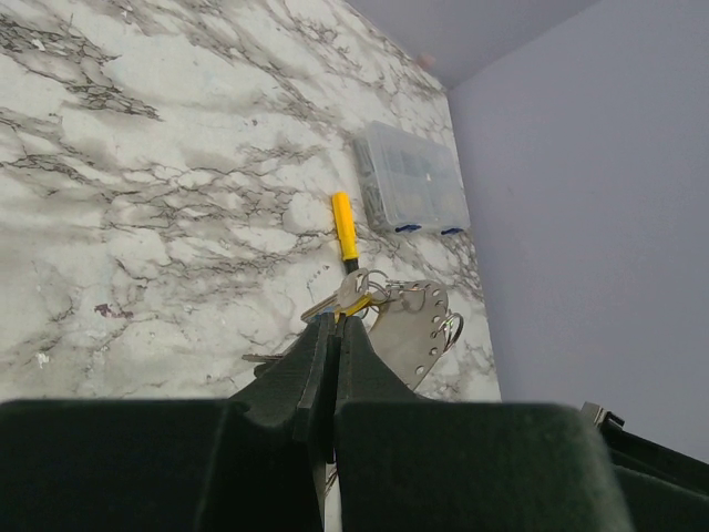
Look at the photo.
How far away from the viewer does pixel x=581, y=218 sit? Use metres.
That's 0.685 metres.
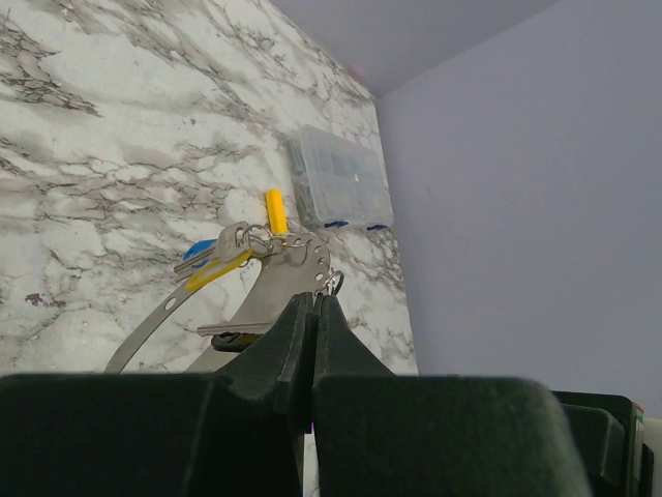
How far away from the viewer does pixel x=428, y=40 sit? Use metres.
That's 0.767 metres.
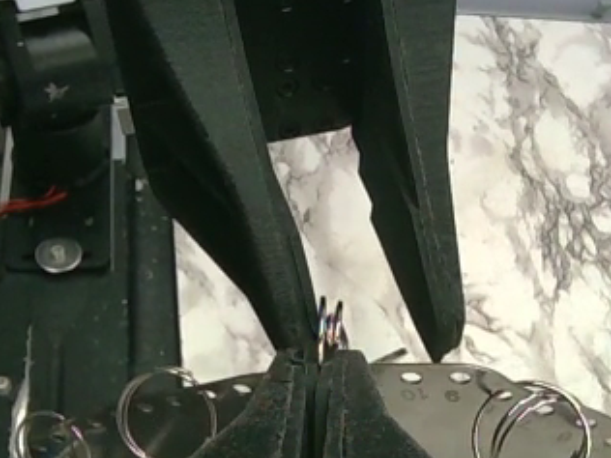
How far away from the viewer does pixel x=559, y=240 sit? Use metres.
That's 0.615 metres.
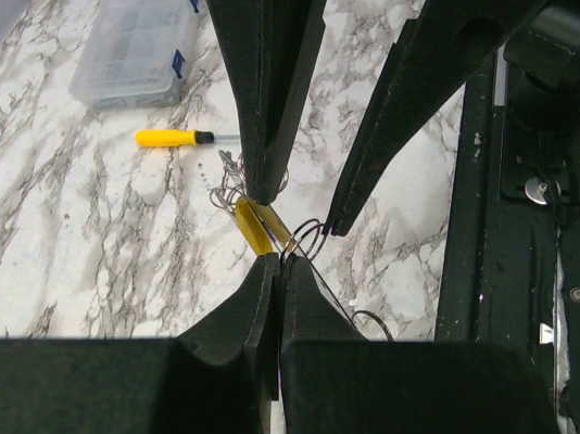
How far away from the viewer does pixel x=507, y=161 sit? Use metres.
That's 0.401 metres.
